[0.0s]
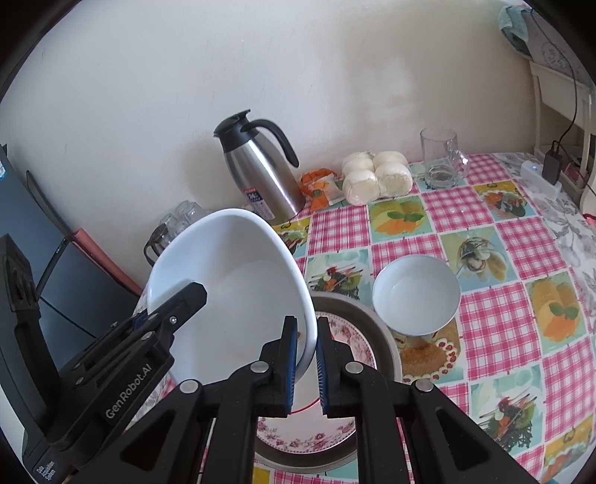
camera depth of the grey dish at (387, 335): 228mm
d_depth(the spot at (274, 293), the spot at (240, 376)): 80mm
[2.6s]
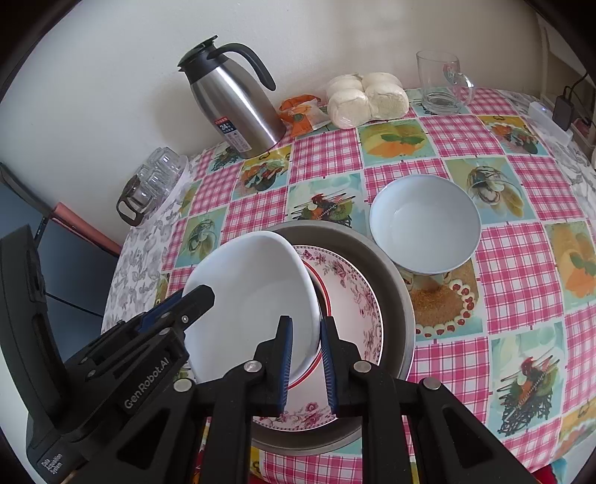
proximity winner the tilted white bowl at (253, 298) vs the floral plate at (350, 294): the tilted white bowl
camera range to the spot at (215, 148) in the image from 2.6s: 549mm
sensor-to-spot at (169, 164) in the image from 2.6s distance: 531mm
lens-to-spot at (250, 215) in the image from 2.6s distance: 368mm
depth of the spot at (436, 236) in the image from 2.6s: 208mm
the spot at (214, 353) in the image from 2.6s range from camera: 151mm
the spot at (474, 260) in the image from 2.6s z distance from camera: 203mm
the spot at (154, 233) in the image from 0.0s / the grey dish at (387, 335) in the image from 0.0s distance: 728mm
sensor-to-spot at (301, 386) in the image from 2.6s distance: 196mm
